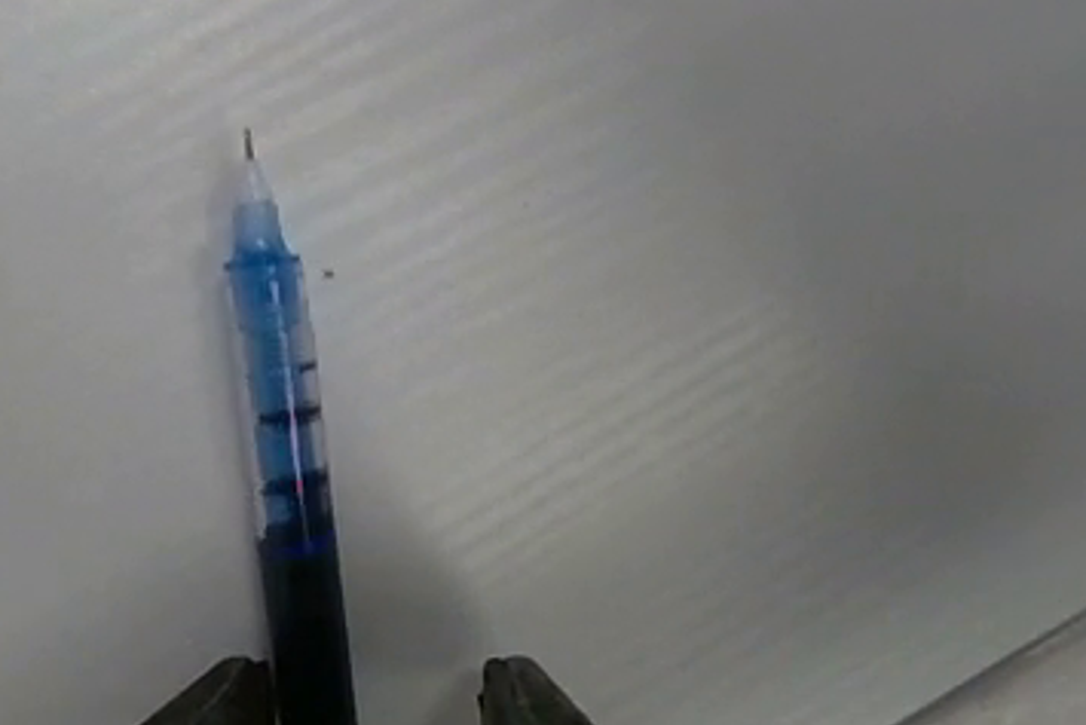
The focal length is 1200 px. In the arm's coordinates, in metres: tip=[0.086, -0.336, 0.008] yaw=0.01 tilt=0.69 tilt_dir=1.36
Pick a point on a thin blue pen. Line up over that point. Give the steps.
Thin blue pen: pixel (267, 282)
Where the gripper would land: (362, 676)
Error right in the image ~ -0.011 m
Error up in the image ~ 0.048 m
Image right, in the arm's axes = (cos(yaw), sin(yaw)) = (cos(0.01), sin(0.01)) = (1.000, 0.010)
Image up, in the arm's axes = (-sin(yaw), cos(yaw)) = (-0.010, 1.000)
Move = error right * image right + error up * image up = -0.011 * (1.000, 0.010) + 0.048 * (-0.010, 1.000) = (-0.011, 0.048) m
Target = tip + move = (0.086, -0.336) + (-0.011, 0.048) = (0.075, -0.288) m
Distance to move = sqrt((-0.011)**2 + 0.048**2) = 0.049 m
Lined up to begin with (within 0.02 m)? 0.049 >= 0.02, so no
